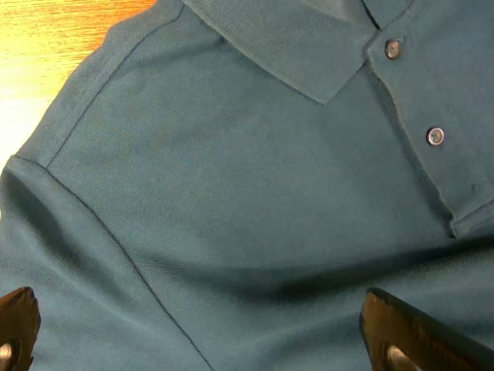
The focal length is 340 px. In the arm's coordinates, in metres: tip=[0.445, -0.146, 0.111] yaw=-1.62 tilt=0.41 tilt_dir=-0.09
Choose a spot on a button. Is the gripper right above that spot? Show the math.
Button: at (435, 133)
Where the gripper would land: (197, 234)
Gap right in the image ~ 0.132 m
Gap up in the image ~ 0.061 m
Image right, in the arm's axes = (cos(yaw), sin(yaw)) = (cos(-1.62), sin(-1.62)) = (-0.049, -0.999)
Image up, in the arm's axes = (-sin(yaw), cos(yaw)) = (0.999, -0.049)
Move = gap right * image right + gap up * image up = 0.132 * (-0.049, -0.999) + 0.061 * (0.999, -0.049) = (0.054, -0.135) m
Target = tip + move = (0.445, -0.146) + (0.054, -0.135) = (0.499, -0.281) m
Length of the move = sqrt(0.054**2 + (-0.135)**2) = 0.145 m
Lined up (within 0.02 m)? 0.145 >= 0.02, so no
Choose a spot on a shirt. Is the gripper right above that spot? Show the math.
Shirt: at (269, 165)
Where the gripper would land: (197, 234)
Gap right in the image ~ 0.042 m
Gap up in the image ~ 0.042 m
Image right, in the arm's axes = (cos(yaw), sin(yaw)) = (cos(-1.62), sin(-1.62)) = (-0.049, -0.999)
Image up, in the arm's axes = (-sin(yaw), cos(yaw)) = (0.999, -0.049)
Move = gap right * image right + gap up * image up = 0.042 * (-0.049, -0.999) + 0.042 * (0.999, -0.049) = (0.040, -0.044) m
Target = tip + move = (0.445, -0.146) + (0.040, -0.044) = (0.485, -0.190) m
Length of the move = sqrt(0.040**2 + (-0.044)**2) = 0.059 m
Lined up (within 0.02 m)? 0.059 >= 0.02, so no
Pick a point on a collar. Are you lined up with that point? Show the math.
Collar: at (298, 40)
Where the gripper would land: (197, 234)
Gap right in the image ~ 0.056 m
Gap up in the image ~ 0.112 m
Image right, in the arm's axes = (cos(yaw), sin(yaw)) = (cos(-1.62), sin(-1.62)) = (-0.049, -0.999)
Image up, in the arm's axes = (-sin(yaw), cos(yaw)) = (0.999, -0.049)
Move = gap right * image right + gap up * image up = 0.056 * (-0.049, -0.999) + 0.112 * (0.999, -0.049) = (0.109, -0.061) m
Target = tip + move = (0.445, -0.146) + (0.109, -0.061) = (0.554, -0.207) m
Length of the move = sqrt(0.109**2 + (-0.061)**2) = 0.125 m
Lined up (within 0.02 m)? 0.125 >= 0.02, so no
